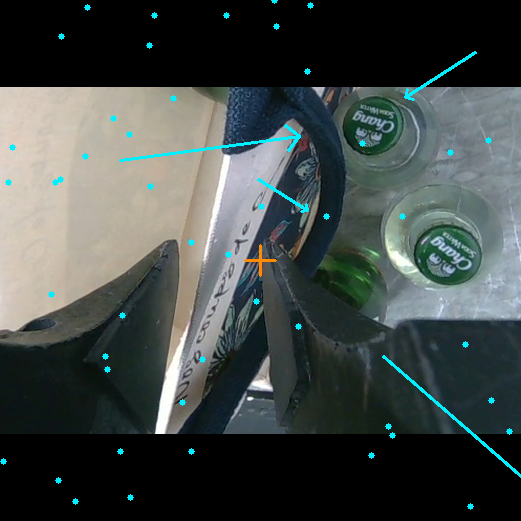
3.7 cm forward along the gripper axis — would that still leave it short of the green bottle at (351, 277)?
yes

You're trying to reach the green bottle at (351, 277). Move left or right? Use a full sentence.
The side of the gripper that the green bottle at (351, 277) is on is the right.

